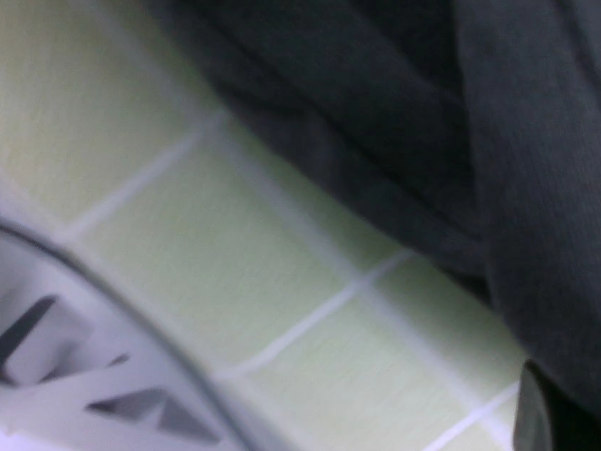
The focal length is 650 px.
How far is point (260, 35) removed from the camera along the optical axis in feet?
0.399

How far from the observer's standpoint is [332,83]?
12.2 cm

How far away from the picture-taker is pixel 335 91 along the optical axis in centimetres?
12.2

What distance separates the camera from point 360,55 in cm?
12.1

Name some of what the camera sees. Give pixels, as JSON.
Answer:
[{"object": "shirt", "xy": [564, 247]}, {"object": "tablecloth", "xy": [221, 255]}]

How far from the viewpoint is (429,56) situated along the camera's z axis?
0.122 meters

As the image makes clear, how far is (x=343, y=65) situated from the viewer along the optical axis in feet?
0.398

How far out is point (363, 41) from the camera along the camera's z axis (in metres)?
0.121

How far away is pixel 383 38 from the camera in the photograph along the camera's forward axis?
0.400 feet
